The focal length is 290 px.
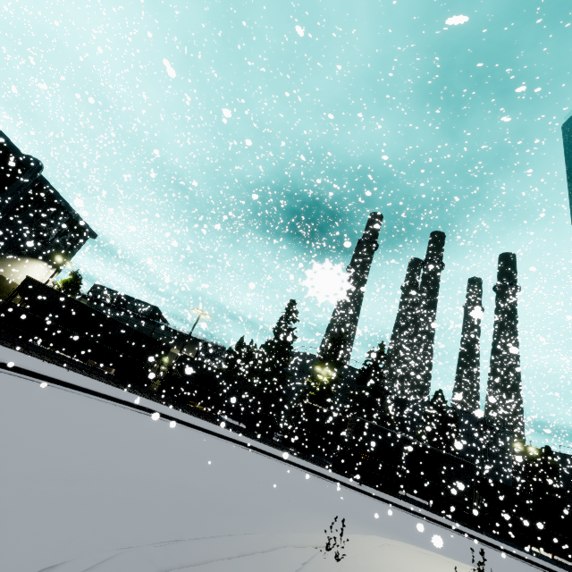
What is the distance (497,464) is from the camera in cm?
4059

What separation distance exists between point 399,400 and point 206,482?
51.1 m

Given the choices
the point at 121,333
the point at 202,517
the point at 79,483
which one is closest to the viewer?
the point at 79,483

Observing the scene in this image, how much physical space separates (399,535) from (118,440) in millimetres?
9915

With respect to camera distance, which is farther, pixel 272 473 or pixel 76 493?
pixel 272 473

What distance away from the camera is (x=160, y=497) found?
15.1 feet

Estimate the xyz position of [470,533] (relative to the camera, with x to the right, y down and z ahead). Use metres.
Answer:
(12.20, 16.34, 18.91)

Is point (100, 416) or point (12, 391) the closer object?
point (12, 391)

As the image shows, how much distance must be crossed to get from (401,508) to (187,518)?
20.1m

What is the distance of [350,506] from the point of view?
1200cm

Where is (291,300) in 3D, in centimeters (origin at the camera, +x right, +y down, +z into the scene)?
(93, 235, 4566)

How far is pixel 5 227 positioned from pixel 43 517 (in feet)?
132

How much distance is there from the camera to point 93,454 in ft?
17.3

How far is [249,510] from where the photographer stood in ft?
19.2

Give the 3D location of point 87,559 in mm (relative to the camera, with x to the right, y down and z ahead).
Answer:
(-1684, 2312, 2422)

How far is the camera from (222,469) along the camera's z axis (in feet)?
28.3

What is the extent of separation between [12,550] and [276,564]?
256 centimetres

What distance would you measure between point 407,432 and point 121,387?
141 ft

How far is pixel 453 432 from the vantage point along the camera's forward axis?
3819 cm

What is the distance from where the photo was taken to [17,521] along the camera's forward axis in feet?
8.76

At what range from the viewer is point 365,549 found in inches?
209

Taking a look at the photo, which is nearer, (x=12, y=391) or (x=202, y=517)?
(x=202, y=517)

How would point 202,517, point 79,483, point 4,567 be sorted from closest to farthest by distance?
point 4,567 → point 79,483 → point 202,517
